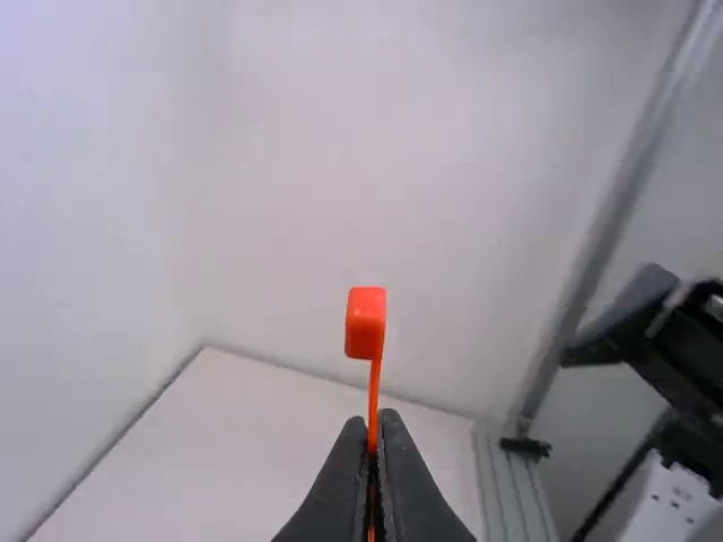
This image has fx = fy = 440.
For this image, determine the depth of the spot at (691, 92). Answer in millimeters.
I'd estimate 752 millimeters.
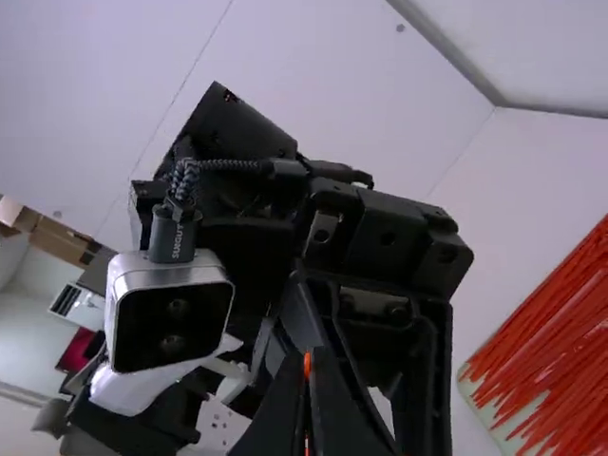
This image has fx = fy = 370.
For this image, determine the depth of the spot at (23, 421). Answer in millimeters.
I'd estimate 3334 millimeters.
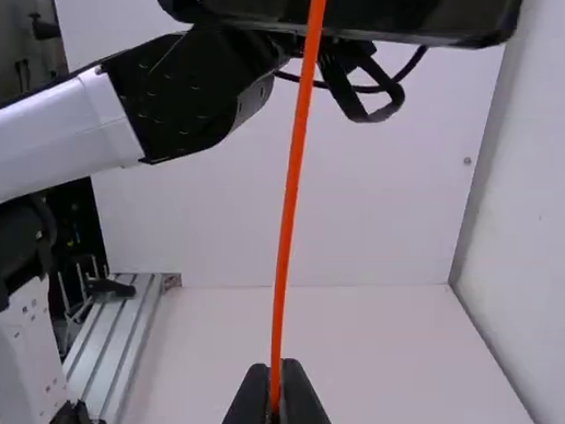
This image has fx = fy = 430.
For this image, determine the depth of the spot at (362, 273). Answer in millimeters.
I'd estimate 980 millimeters.
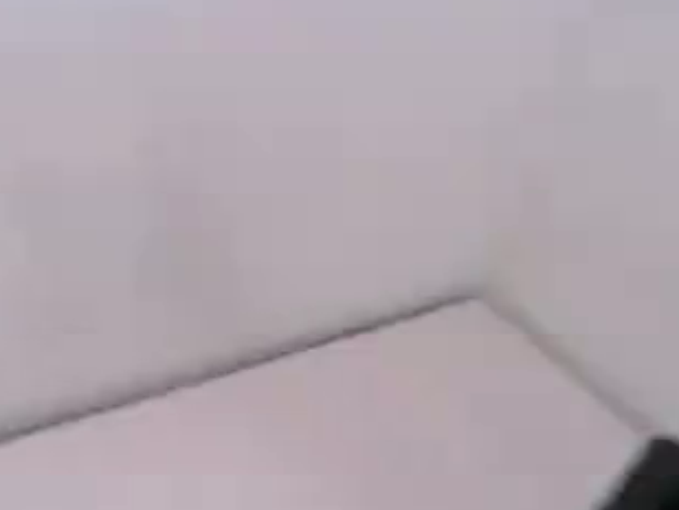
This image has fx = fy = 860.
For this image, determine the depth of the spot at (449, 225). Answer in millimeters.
I'd estimate 970 millimeters.
